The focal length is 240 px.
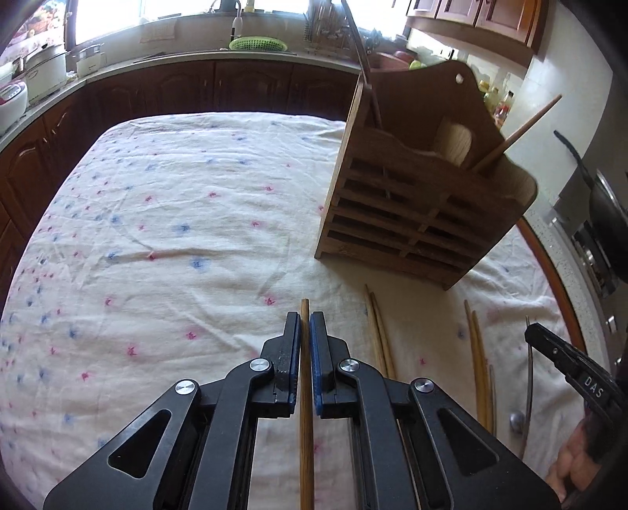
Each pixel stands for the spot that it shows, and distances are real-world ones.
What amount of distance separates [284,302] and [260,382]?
0.342 ft

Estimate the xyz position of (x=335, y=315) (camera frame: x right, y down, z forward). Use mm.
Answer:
(24, 42, 174)

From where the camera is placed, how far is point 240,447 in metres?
0.041

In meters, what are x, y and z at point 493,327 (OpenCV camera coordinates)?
(0.204, 0.075, 0.191)

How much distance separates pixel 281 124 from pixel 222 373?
353 mm

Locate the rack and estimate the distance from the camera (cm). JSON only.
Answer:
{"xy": [416, 204], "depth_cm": 14.5}

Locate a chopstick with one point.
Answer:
(305, 432)

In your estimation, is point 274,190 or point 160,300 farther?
point 274,190

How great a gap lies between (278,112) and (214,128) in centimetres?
85.1

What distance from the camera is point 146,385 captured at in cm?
11.5

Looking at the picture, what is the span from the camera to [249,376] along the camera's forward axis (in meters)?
0.068

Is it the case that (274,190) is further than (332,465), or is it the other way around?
(274,190)

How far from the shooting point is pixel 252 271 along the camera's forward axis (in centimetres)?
18.3

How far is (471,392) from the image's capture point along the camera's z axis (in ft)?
0.481

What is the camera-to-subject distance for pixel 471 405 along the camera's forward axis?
0.457 ft

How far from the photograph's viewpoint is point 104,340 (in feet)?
0.400

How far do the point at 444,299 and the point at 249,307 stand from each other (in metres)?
0.177

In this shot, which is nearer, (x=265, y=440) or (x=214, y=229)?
(x=265, y=440)

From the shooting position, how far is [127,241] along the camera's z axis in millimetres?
175
